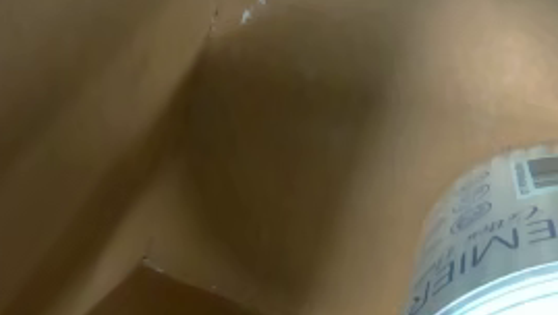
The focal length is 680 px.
Prompt: what is distance of the point at (422, 183) to the camera
Answer in cm. Format: JSON
Response: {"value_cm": 17.2}

Prompt: Range to the point at (102, 90)? Answer in cm. Format: JSON
Response: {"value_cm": 13.5}

Prompt: Is the point at (19, 63) more remote from the camera than the point at (322, 208)? Format: JSON
Response: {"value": false}

Prompt: Of the two, the point at (9, 146) and the point at (451, 160), which is closest to the camera? Format: JSON
Response: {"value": "point at (9, 146)"}

Prompt: the camera and the point at (496, 206) less than 9.3 centimetres apart? Format: JSON
Response: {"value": false}

Prompt: How far do you reckon the point at (422, 183) is from the point at (102, 90)? Answer in cm. Format: JSON
Response: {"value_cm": 8.2}

